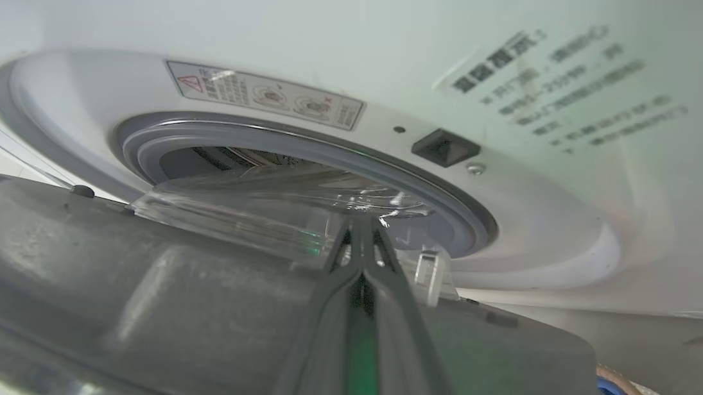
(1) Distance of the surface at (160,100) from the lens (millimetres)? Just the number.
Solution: 156
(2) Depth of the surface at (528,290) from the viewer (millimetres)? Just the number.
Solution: 384
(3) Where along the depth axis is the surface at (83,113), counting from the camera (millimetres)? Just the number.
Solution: 192
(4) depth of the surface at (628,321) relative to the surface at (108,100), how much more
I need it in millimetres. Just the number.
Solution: 253
